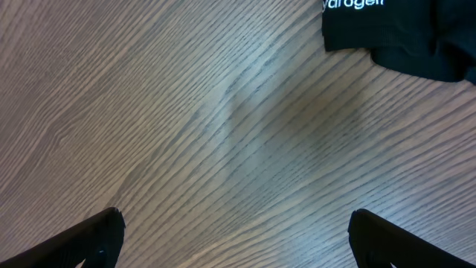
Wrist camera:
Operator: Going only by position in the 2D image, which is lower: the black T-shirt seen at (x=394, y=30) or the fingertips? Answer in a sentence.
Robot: The fingertips are lower in the 2D image.
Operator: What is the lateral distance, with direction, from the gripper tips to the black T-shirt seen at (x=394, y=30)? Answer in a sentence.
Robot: In the left-right direction, the black T-shirt seen at (x=394, y=30) is displaced from the claw by 11.7 centimetres to the right.
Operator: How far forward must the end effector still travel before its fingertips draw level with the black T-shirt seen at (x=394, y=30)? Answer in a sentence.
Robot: The forward offset of the black T-shirt seen at (x=394, y=30) from the gripper's fingertips along the approach axis is 12.3 centimetres.
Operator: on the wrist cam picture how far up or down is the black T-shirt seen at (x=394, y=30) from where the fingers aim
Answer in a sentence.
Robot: The vertical component of the black T-shirt seen at (x=394, y=30)'s offset from the gripper axis, in the wrist image, is 6.7 centimetres up.
